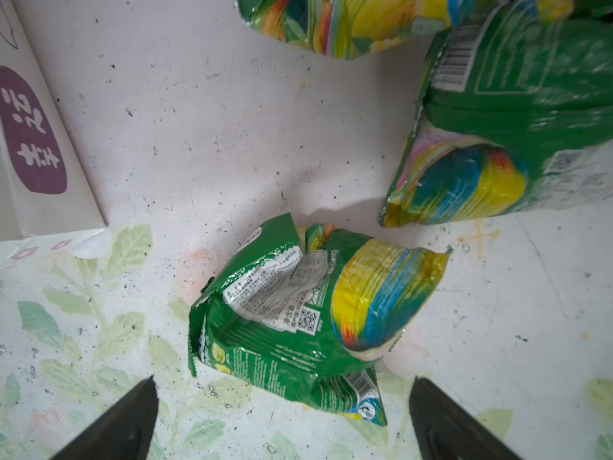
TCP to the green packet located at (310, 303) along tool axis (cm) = 5.1
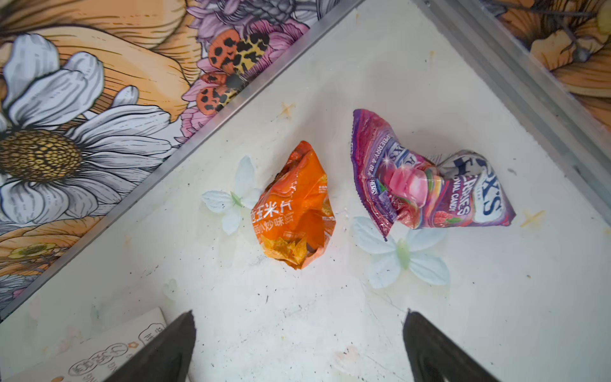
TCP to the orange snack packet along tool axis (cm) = 13.8
